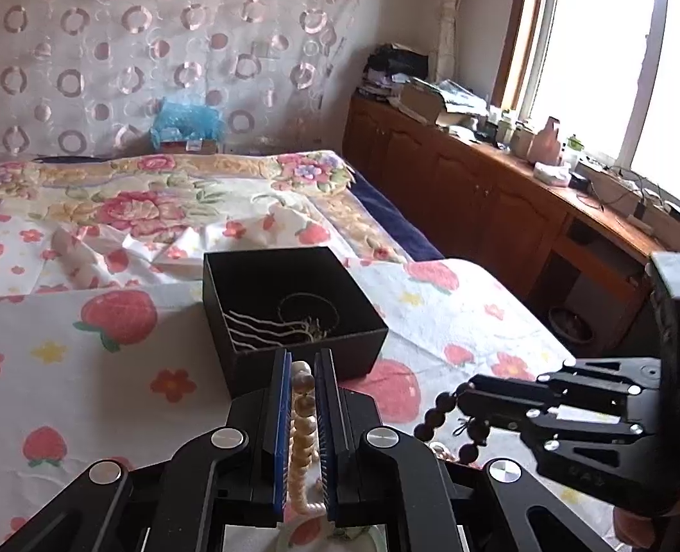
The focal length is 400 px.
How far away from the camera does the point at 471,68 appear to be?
1.922m

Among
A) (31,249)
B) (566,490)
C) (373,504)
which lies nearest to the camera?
(373,504)

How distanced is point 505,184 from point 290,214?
0.956m

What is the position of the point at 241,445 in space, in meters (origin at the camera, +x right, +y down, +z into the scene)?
(-0.019, 0.034, 0.072)

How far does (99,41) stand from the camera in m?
1.392

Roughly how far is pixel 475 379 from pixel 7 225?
109.2cm

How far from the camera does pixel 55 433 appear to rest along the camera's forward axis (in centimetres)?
21.4

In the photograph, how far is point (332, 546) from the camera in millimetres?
212

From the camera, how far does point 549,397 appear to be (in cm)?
20.8

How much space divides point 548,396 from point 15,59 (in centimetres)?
223.4

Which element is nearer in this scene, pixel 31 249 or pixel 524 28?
pixel 31 249

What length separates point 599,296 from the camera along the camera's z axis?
4.852 ft

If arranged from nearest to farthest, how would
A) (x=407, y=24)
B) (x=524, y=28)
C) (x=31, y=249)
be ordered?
1. (x=31, y=249)
2. (x=524, y=28)
3. (x=407, y=24)

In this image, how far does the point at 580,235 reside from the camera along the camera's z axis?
1.247 meters

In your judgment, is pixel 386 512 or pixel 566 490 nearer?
pixel 386 512

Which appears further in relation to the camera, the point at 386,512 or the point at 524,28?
the point at 524,28

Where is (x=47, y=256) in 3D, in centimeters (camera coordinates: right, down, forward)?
(-68.3, -4.0, 74.3)

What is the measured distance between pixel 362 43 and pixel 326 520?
239.4 cm

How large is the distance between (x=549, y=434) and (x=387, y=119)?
2.075 meters

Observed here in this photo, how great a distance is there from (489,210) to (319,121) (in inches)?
46.94

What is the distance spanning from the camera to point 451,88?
1.805 meters

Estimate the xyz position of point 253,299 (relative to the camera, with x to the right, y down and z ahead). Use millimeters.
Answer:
(-84, 24, 380)

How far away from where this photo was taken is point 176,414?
0.870 feet
